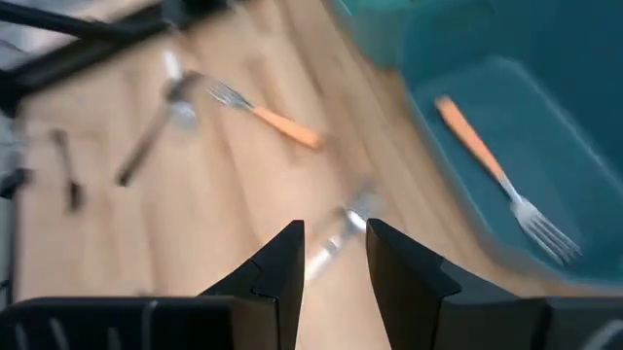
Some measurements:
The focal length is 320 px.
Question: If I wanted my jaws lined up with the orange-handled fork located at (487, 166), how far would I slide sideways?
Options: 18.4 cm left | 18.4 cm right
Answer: 18.4 cm right

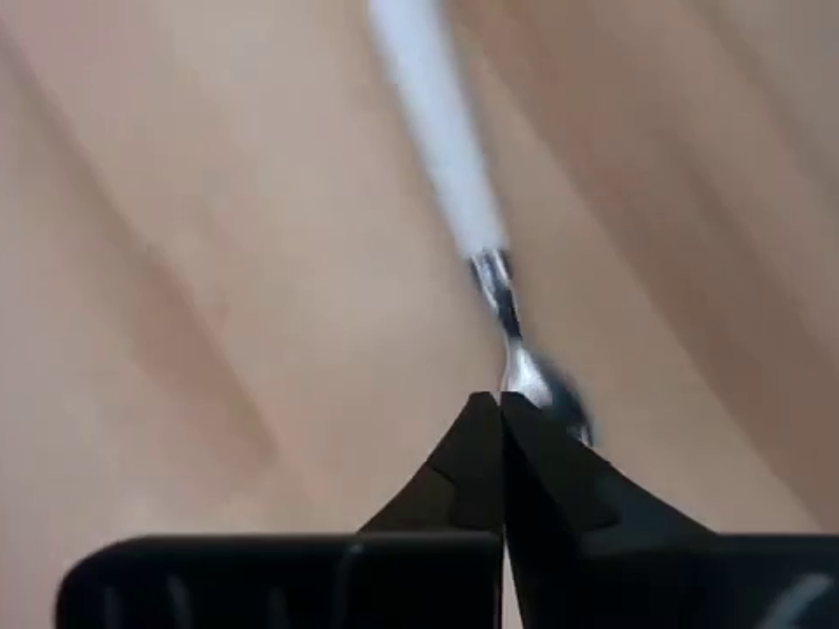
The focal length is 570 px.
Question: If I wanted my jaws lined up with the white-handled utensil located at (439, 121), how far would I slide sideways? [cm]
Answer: 1.3 cm left.

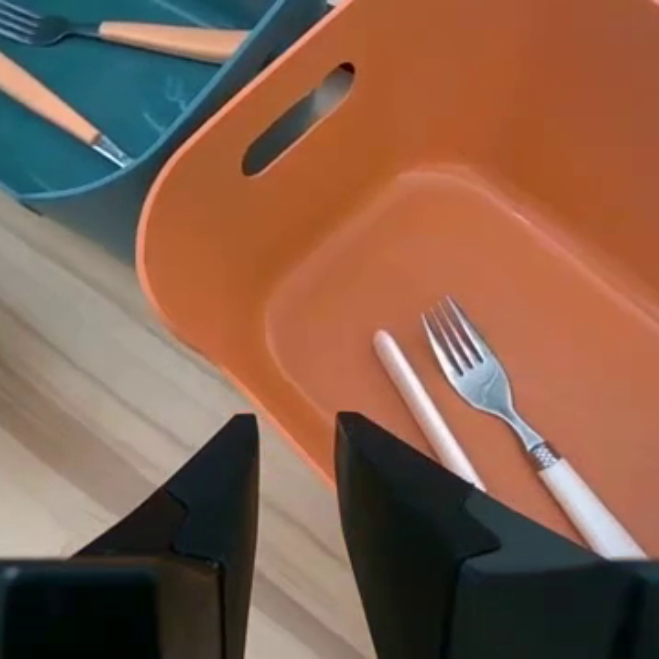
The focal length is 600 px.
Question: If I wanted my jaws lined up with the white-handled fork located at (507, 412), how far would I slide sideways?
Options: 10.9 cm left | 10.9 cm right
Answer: 10.9 cm right

